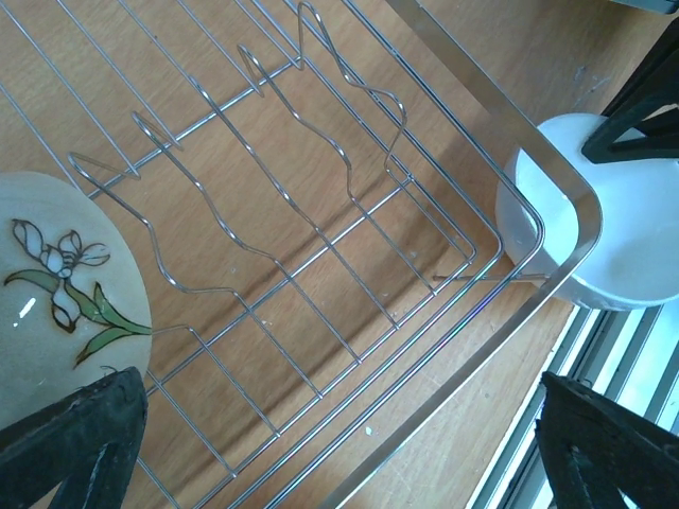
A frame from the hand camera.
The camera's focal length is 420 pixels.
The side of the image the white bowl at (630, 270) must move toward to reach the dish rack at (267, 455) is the left.
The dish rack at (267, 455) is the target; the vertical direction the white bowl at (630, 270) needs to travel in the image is down.
